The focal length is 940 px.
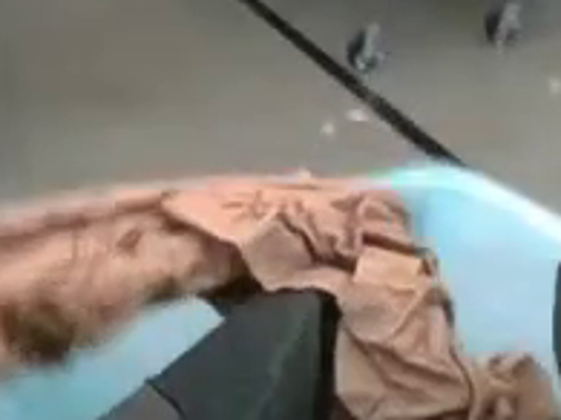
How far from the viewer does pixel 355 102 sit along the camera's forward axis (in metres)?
2.831

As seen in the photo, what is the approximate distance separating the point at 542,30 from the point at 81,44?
1.633 meters

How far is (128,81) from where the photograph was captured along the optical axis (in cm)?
299.0

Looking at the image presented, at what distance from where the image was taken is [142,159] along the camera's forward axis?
2539mm

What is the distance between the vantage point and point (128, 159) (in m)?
2.540

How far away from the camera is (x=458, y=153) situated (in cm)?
251.9

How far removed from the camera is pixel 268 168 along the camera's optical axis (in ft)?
8.175

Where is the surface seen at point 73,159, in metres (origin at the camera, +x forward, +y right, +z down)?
(2.545, -0.550, -0.140)

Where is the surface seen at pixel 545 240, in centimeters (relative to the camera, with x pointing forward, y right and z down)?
(23.7, 6.9, 0.8)

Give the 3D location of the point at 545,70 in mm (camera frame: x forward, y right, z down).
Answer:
(2980, 871, -459)

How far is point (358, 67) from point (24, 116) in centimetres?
104.3

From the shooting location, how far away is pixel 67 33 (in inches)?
131.56

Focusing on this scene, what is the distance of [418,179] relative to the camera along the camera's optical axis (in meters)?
0.265

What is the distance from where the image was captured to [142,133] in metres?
2.672
